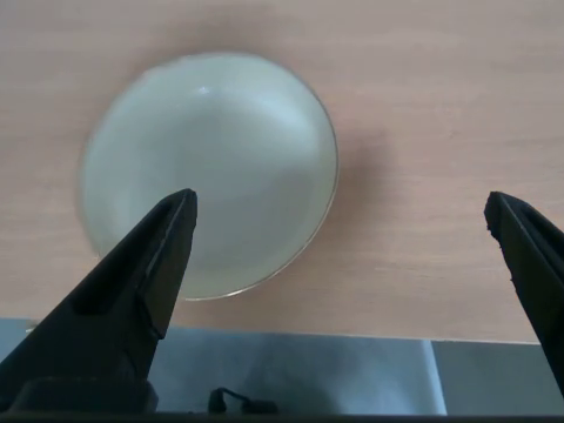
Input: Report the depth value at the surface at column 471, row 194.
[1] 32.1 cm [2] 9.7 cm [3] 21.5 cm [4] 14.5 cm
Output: 3
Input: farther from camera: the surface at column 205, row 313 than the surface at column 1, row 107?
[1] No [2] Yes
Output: 1
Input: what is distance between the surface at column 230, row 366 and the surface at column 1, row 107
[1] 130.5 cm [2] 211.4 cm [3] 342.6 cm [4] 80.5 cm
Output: 4
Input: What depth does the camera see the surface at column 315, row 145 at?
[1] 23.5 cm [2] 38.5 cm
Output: 1
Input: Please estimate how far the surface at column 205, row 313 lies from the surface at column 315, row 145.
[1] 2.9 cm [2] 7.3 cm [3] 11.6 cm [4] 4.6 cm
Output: 3
